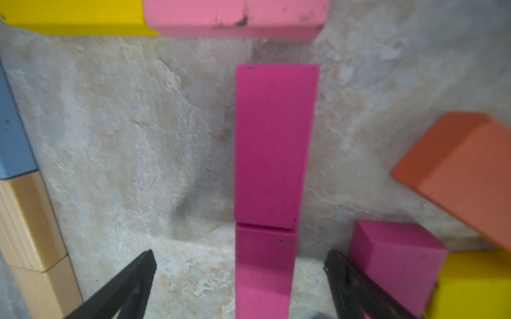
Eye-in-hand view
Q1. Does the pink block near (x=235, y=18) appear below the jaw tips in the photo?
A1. No.

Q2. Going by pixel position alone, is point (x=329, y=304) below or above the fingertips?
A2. In the 2D image, point (x=329, y=304) is below the fingertips.

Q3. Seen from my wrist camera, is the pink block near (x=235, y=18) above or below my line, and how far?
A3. It's 10.1 cm up.

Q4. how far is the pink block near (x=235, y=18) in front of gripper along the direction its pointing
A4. 1.0 cm ahead.

